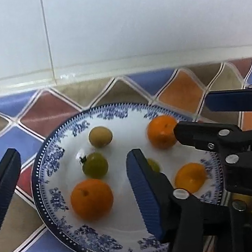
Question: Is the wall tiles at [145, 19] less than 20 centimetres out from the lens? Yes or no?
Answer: No.

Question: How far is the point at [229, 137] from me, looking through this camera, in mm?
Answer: 117 millimetres.

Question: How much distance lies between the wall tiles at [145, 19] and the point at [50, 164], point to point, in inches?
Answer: 9.6 inches.

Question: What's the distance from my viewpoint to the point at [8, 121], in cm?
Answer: 28.2 centimetres.

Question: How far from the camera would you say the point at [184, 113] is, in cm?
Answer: 32.7 centimetres.

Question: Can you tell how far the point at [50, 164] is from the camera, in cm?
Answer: 23.2 centimetres.

